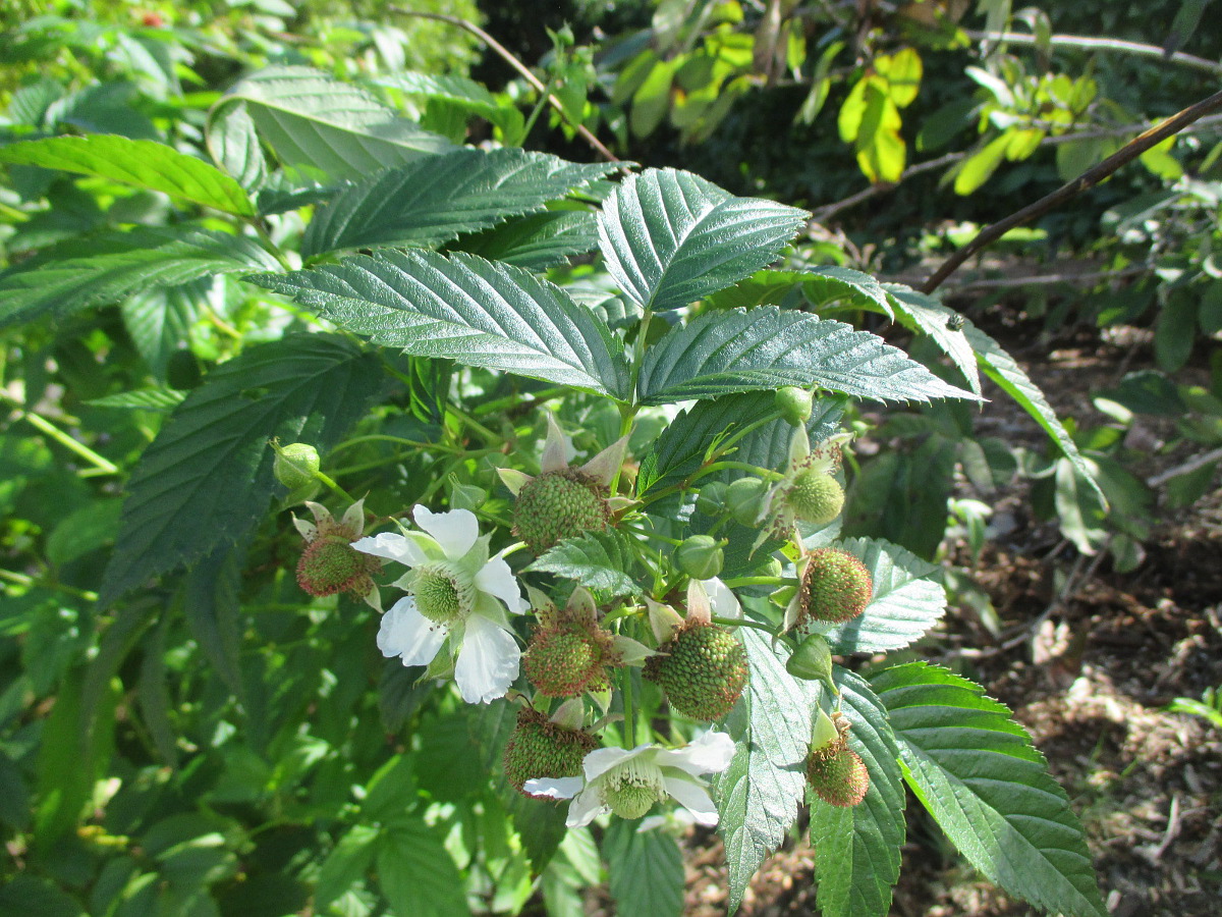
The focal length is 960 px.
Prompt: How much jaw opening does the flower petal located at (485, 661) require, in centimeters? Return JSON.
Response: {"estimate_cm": 1}

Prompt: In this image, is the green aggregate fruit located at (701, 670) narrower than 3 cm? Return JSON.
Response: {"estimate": true}

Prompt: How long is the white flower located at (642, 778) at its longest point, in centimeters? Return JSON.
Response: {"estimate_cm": 3}

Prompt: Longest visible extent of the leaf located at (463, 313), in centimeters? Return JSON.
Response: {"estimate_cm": 6}

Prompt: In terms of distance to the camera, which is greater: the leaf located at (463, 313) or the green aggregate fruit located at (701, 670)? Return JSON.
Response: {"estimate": "leaf"}

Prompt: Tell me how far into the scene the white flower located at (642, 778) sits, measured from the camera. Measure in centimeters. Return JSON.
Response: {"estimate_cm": 15}

